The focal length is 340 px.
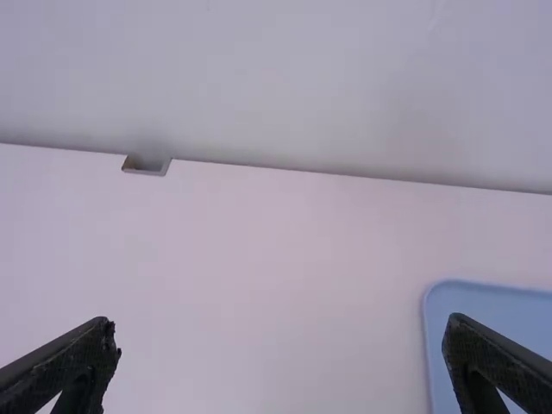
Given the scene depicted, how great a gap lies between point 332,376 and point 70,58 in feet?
1.496

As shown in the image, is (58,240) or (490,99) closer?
(490,99)

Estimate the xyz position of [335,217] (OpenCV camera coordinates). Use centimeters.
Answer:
(7.3, 0.8, 41.9)

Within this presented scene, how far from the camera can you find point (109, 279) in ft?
1.229

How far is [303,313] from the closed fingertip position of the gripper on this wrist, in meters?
0.269

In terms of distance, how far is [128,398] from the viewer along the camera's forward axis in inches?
12.18

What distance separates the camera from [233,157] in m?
0.489

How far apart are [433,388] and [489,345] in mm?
287

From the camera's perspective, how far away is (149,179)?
0.454 m

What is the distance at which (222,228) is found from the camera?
411mm

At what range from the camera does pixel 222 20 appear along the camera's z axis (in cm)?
33.5

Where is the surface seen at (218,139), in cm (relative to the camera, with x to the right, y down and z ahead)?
(-8.0, -9.9, 46.6)

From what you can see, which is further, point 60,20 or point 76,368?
point 60,20

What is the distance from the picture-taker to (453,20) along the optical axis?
304 millimetres

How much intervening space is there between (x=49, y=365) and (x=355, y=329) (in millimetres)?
314

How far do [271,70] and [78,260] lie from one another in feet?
1.012

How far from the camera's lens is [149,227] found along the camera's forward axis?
412 mm

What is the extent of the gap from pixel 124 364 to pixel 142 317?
1.81 inches

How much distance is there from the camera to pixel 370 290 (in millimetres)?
366

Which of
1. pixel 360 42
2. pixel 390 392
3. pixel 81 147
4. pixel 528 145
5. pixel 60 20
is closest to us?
pixel 390 392

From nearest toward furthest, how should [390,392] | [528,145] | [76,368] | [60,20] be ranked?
[76,368], [390,392], [60,20], [528,145]

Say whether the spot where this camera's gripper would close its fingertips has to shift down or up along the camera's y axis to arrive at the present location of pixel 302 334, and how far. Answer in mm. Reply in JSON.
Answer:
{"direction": "down", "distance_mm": 90}

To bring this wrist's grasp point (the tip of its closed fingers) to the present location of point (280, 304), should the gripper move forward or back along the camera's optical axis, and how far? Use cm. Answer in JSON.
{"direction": "forward", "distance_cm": 26.3}

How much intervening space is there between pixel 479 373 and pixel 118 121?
49.6 cm

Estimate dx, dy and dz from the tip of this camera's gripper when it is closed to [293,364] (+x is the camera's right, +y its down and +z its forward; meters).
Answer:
(0.015, 0.113, 0.230)

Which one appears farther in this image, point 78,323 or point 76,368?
point 78,323

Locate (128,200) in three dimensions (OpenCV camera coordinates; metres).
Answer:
(-0.192, -0.014, 0.435)
